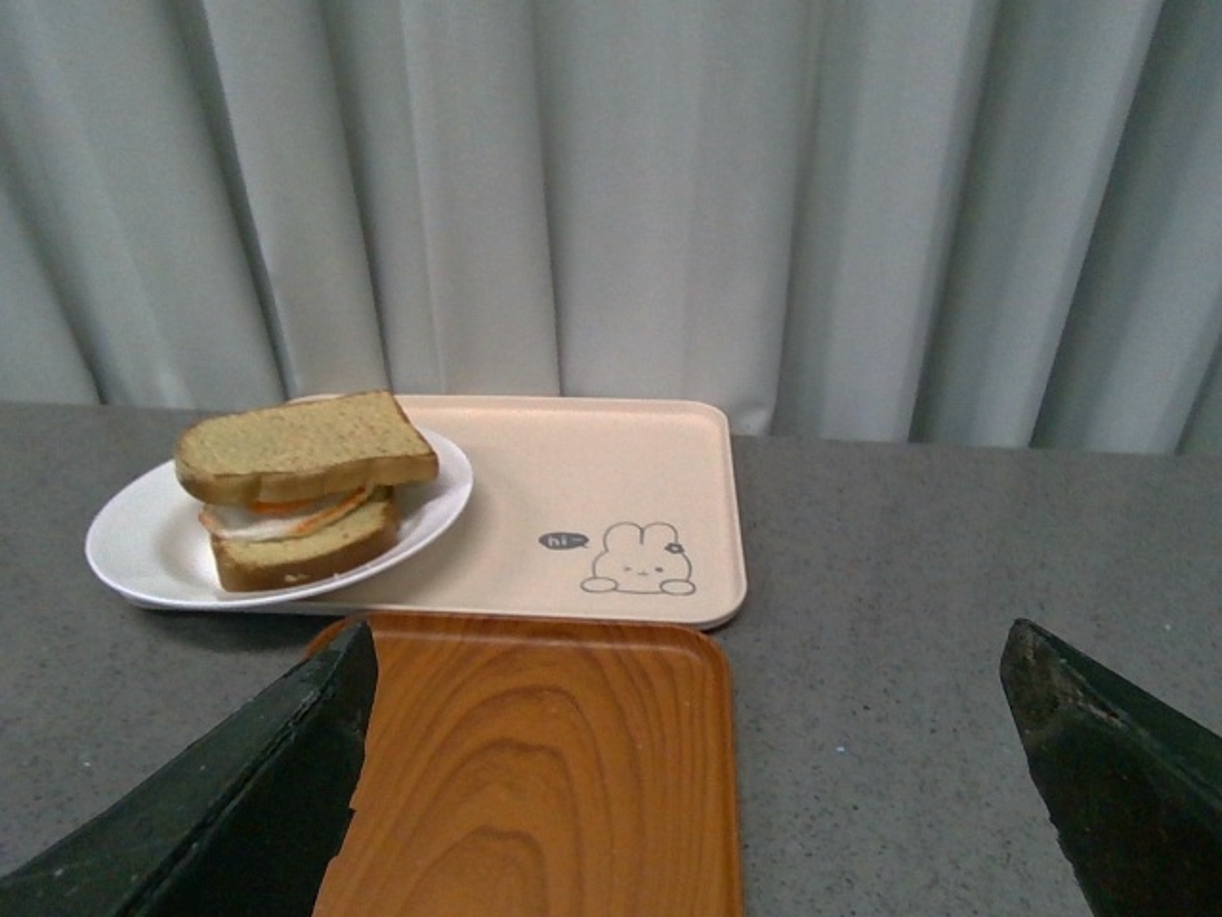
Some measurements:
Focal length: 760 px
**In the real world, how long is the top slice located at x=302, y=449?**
I'd put the top slice located at x=302, y=449 at 13.8 centimetres.

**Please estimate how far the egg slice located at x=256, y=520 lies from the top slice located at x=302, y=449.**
About 4.8 centimetres.

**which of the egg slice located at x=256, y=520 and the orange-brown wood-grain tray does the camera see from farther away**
The egg slice is further away.

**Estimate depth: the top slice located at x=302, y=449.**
It's 44.4 centimetres away.

